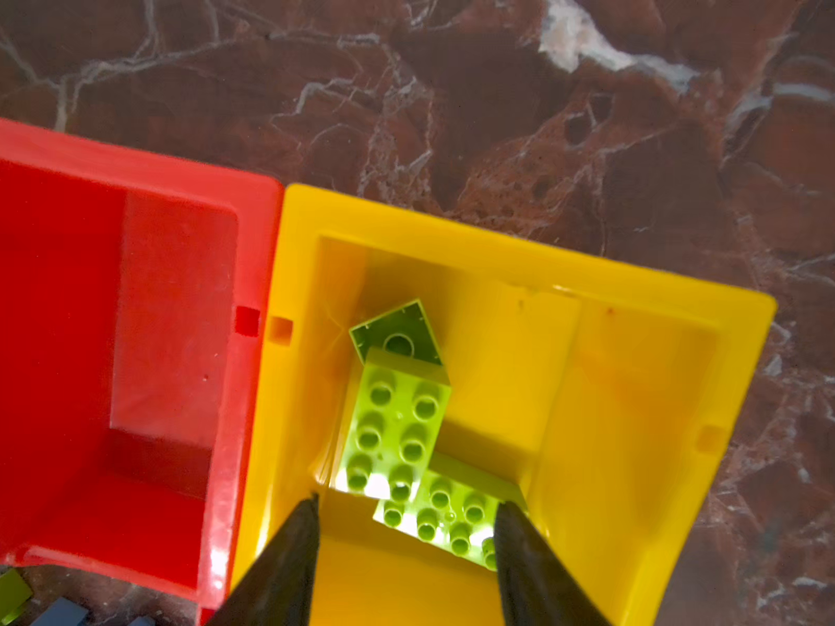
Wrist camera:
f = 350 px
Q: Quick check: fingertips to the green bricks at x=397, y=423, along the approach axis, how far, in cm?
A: I'd say 4.1 centimetres.
